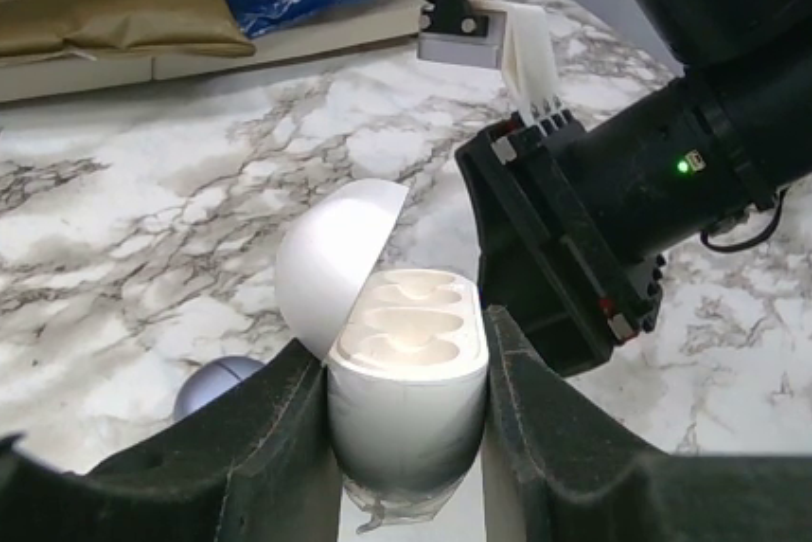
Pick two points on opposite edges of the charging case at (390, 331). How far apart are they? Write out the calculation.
Actual span ≈ 4.8 cm
Opposite edges: (337, 190), (451, 493)
Span in pixels = √((451 - 337)² + (493 - 190)²) = 324 px
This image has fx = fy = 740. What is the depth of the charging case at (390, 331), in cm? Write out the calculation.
Depth = focal length · actual span / span in pixels = 740 · 4.8 / 324 = 11.0 cm
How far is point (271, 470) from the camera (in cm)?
7.3
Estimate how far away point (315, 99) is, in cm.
50.4
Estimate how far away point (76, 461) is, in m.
0.277
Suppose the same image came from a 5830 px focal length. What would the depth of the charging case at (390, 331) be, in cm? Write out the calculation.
Depth = focal length · actual span / span in pixels = 5830 · 4.8 / 324 = 86.4 cm
